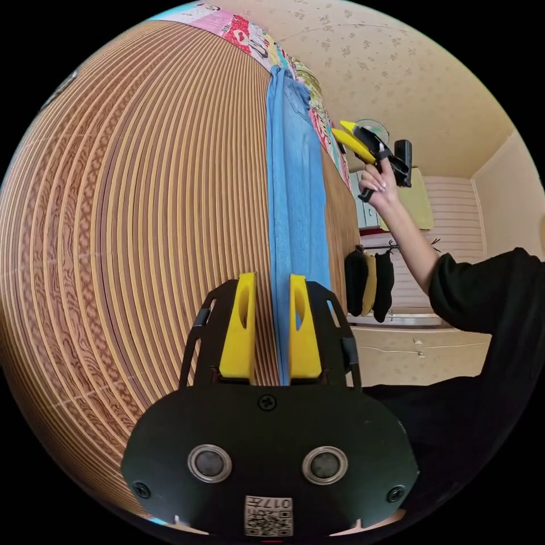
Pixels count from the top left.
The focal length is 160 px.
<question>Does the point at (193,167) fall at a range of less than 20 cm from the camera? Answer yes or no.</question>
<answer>yes</answer>
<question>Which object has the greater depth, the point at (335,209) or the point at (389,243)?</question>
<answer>the point at (389,243)</answer>
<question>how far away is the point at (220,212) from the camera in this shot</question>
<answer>~14.4 cm</answer>
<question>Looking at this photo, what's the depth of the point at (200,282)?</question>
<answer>~12.9 cm</answer>
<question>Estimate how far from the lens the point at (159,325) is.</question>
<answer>~9.8 cm</answer>
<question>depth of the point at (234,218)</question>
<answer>~15.9 cm</answer>
